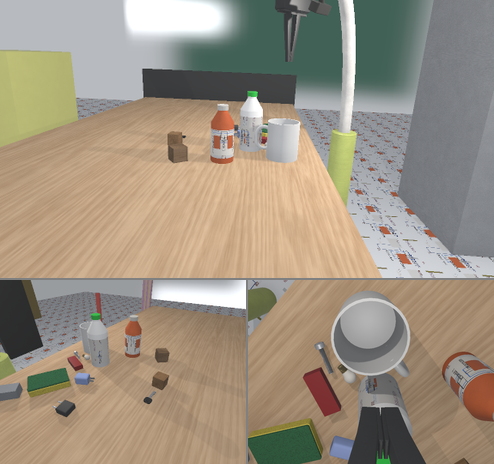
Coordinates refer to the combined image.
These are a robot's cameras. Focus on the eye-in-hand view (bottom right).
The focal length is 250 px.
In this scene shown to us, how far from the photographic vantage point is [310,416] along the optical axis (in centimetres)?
44.0

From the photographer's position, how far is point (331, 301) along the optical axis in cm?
36.8

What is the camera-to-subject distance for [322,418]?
44.2cm

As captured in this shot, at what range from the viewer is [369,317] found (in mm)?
375

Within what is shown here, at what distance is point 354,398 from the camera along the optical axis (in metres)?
0.429

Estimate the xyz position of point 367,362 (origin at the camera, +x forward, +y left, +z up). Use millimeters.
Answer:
(334, 5, 13)

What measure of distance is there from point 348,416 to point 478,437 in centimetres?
24.5

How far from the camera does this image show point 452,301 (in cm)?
37.6

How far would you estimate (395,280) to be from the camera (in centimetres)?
36.1

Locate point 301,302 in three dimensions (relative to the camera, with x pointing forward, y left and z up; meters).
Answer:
(0.367, 0.101, 0.102)

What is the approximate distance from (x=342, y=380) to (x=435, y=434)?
0.200m

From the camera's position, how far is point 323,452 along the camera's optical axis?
470 millimetres

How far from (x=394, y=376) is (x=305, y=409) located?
0.539ft

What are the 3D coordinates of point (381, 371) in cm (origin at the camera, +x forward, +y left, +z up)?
(29.9, -1.3, 0.0)

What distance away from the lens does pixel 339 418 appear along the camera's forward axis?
0.443 metres
